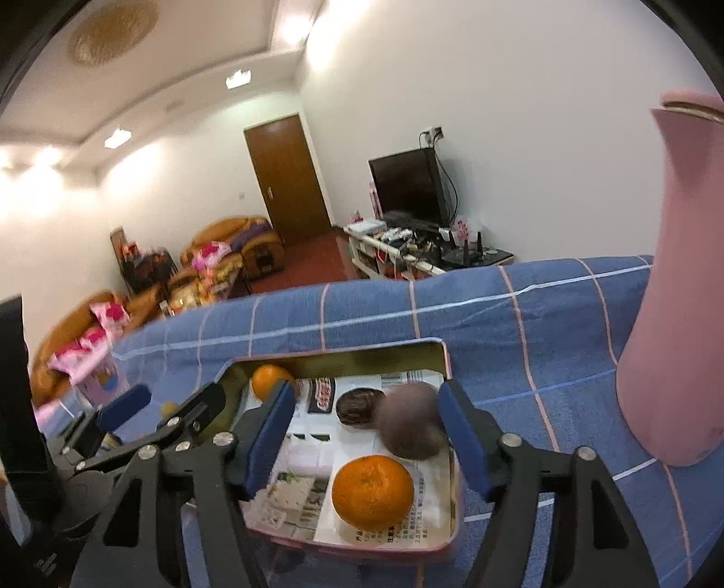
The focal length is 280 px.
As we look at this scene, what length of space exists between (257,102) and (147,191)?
7.084 feet

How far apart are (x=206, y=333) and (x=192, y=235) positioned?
4176mm

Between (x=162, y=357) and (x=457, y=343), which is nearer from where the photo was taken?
(x=457, y=343)

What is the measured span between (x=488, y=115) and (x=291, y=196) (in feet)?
11.672

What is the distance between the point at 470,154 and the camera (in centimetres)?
114.6

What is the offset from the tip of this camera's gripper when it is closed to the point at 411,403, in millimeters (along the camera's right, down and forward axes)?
(25, 16, 20)

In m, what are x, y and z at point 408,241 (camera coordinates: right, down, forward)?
(0.244, -0.390, 1.516)

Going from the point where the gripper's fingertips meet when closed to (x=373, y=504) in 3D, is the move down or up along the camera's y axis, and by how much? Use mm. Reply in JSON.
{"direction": "down", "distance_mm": 61}

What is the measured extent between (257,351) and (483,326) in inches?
8.84

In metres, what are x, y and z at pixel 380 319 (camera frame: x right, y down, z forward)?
(0.014, 0.007, 0.248)

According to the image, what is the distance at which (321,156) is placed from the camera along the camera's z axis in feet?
11.523

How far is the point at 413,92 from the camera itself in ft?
4.134

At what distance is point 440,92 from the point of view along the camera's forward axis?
1.081 meters

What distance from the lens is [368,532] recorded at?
126 mm

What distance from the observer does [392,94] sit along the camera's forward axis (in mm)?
1443

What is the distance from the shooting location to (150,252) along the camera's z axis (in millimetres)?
3045

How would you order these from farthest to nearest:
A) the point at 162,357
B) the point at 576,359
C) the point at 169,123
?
1. the point at 169,123
2. the point at 162,357
3. the point at 576,359

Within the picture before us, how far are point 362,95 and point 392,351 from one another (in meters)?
2.394

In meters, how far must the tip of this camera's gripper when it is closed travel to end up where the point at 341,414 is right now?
0.078

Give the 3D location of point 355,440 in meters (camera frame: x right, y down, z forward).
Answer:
(-0.007, 0.096, 0.191)

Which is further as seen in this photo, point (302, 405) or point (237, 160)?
point (237, 160)

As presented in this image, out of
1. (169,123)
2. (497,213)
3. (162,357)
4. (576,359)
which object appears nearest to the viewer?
(576,359)

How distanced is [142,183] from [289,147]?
243.2 centimetres

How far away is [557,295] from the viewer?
0.200m

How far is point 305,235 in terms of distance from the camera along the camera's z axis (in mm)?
4228

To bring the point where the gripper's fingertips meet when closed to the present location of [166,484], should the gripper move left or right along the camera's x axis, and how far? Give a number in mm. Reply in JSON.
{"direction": "left", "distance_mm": 58}

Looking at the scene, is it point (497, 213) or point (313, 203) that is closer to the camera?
point (497, 213)
